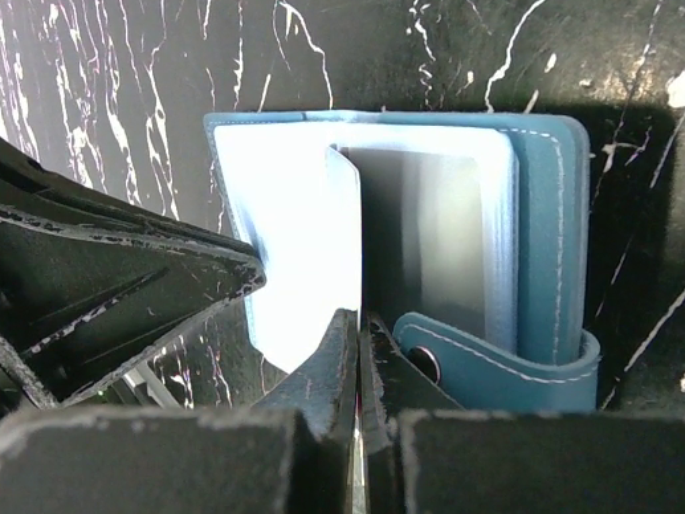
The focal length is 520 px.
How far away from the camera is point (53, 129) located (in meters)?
0.41

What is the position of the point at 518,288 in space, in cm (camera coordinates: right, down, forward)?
(3.8, 0.7, 10.9)

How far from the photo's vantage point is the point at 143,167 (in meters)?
0.29

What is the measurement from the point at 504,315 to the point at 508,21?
64 mm

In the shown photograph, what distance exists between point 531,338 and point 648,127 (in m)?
0.05

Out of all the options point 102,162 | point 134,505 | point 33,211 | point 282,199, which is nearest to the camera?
point 134,505

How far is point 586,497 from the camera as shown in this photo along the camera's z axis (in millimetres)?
30

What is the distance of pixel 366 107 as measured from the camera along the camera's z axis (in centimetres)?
15.0

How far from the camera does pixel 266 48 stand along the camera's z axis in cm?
17.8

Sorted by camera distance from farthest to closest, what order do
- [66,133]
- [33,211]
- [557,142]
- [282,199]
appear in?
[66,133]
[282,199]
[33,211]
[557,142]

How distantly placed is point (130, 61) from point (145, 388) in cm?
24.9

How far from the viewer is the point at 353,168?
0.14 meters

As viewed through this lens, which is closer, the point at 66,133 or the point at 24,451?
the point at 24,451

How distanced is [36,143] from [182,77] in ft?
1.01

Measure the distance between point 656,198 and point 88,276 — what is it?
155 millimetres

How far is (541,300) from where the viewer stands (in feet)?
0.34

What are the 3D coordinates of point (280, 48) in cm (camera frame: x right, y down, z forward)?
(-2.0, -6.9, 17.3)

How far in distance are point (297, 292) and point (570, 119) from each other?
11.7 centimetres

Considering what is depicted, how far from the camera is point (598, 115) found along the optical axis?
0.333 ft

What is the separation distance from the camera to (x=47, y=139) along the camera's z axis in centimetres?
43.2

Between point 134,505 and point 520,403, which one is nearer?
point 134,505

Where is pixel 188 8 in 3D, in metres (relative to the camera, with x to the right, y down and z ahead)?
(-0.061, -0.100, 0.210)

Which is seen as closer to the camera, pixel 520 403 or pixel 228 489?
pixel 228 489
